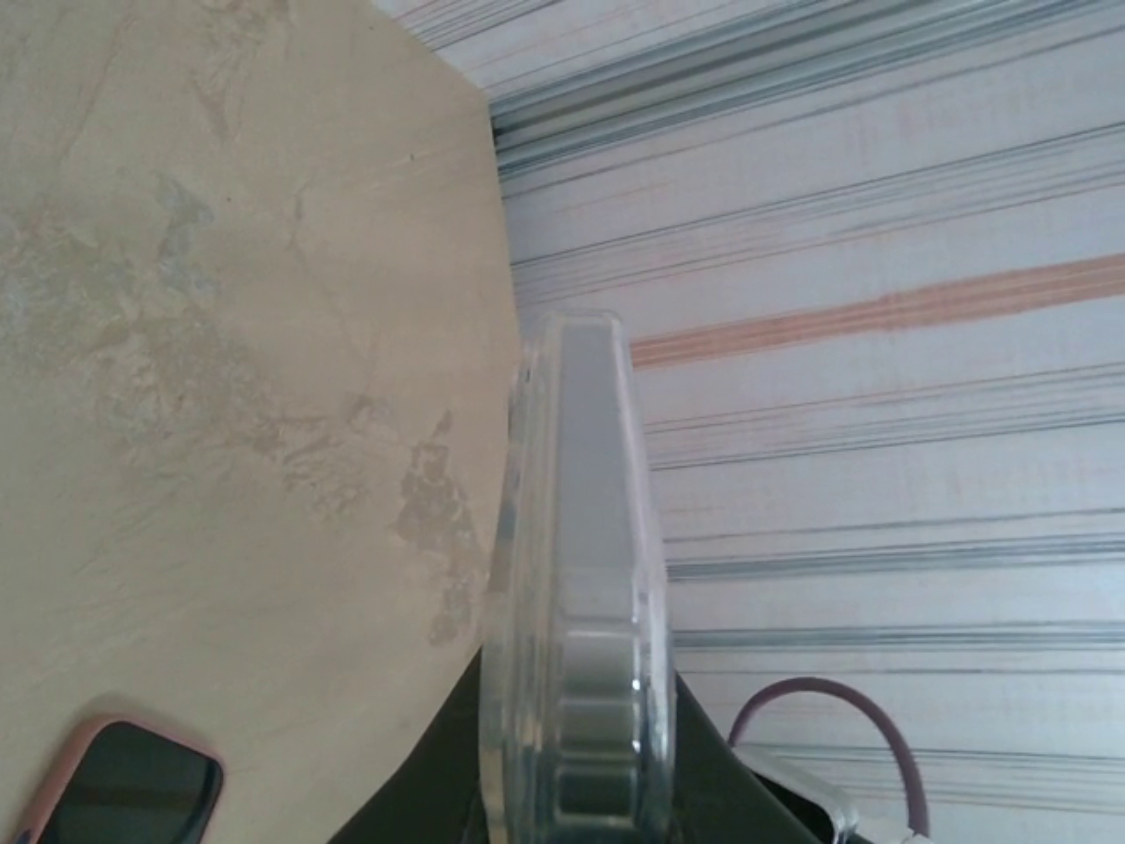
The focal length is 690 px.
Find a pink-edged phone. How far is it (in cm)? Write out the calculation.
Pixel: (123, 783)
Opposite edges: (44, 779), (222, 779)
Size in pixels = 222 - 44 = 178 px
Physical size ≈ 7.2 cm
Depth = focal length * physical size / size in pixels = 690 * 7.2 / 178 = 27.9 cm
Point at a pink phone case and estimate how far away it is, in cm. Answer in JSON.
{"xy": [37, 813], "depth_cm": 23.6}
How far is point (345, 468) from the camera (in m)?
0.416
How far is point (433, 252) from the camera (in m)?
0.543
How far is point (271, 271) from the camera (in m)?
0.380
